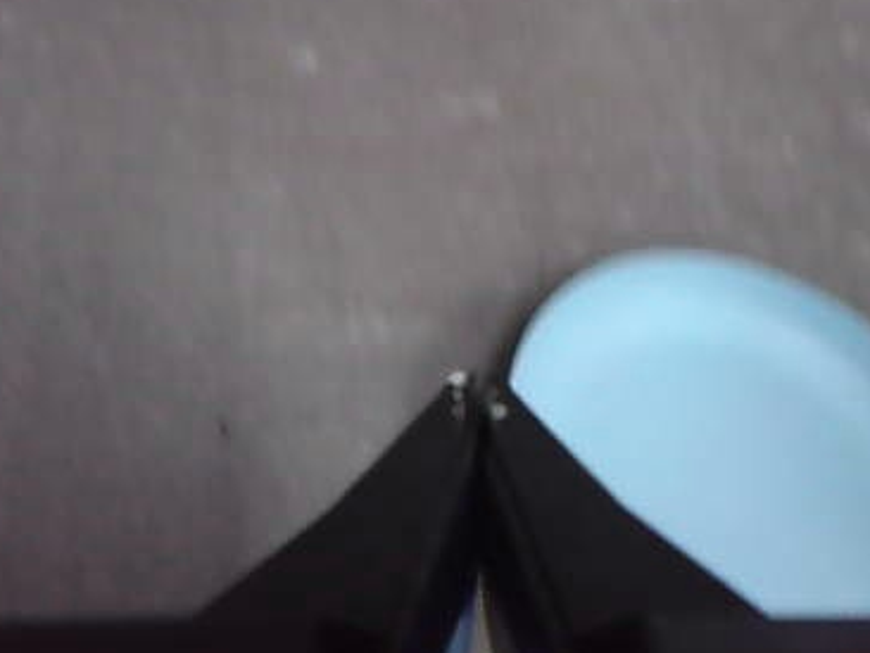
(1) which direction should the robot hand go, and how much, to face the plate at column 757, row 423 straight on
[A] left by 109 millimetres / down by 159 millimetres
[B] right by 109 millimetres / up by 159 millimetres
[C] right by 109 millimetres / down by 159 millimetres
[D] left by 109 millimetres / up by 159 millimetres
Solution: [C]
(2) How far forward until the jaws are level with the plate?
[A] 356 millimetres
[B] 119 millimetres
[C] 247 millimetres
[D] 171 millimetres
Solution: [C]
